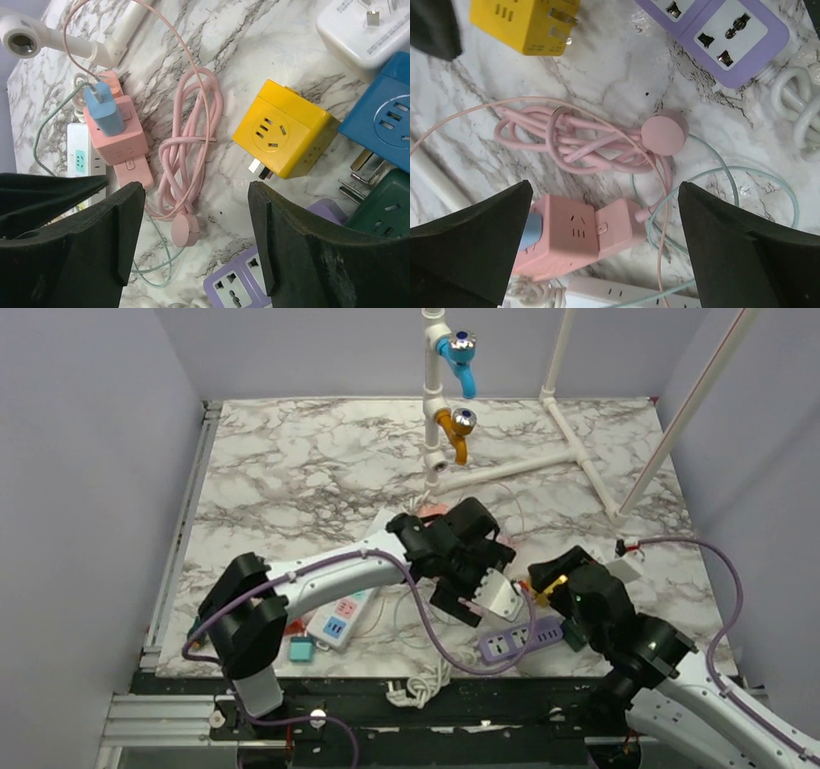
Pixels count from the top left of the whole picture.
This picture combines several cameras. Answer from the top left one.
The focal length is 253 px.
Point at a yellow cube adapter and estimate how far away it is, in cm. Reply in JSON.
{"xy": [282, 134], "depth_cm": 19.1}
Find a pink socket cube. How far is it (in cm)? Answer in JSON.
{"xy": [117, 134], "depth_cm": 29.2}
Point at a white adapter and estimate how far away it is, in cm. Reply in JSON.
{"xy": [365, 31], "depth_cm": 16.1}
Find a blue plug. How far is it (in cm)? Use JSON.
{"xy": [103, 110], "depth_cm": 25.6}
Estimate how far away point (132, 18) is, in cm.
36.9
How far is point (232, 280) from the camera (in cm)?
24.8
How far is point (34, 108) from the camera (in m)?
0.638
